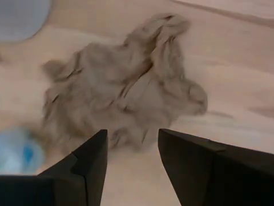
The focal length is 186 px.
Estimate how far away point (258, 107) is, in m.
0.16
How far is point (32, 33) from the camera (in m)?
0.17
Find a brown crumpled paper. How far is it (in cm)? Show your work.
Position in the image: (126, 86)
Opposite edges: (41, 128), (183, 67)
Size in the image = sqrt((183 - 41)^2 + (128 - 67)^2) = 155 px
Physical size ≈ 14.1 cm
Distance = focal length * physical size / size in the image = 186 * 14.1 / 155 = 16.9 cm
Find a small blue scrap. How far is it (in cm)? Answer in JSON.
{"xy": [15, 150], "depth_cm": 15.1}
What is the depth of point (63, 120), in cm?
17.2
